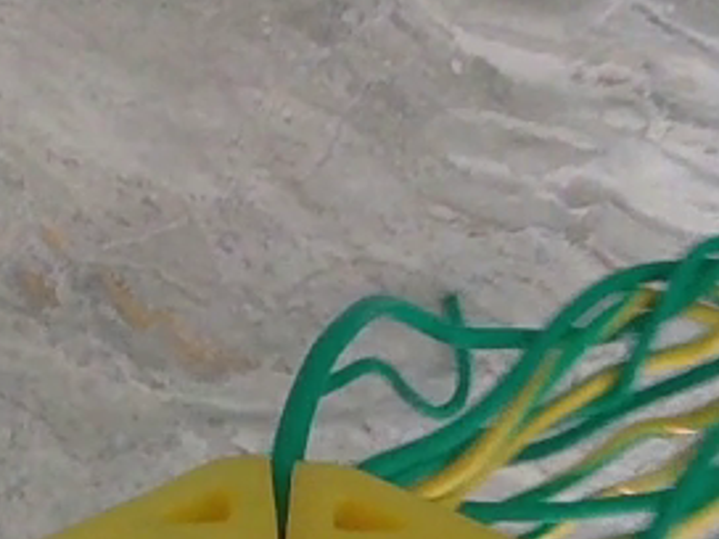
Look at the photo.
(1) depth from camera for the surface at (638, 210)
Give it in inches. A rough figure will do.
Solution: 9 in.
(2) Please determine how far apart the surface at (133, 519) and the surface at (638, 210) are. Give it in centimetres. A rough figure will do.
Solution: 16 cm.
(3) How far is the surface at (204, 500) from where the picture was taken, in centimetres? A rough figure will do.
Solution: 8 cm.
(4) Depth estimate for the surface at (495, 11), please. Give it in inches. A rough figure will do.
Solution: 9 in.
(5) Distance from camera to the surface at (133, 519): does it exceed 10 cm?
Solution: No.
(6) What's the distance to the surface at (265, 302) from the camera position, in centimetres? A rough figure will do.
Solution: 20 cm.
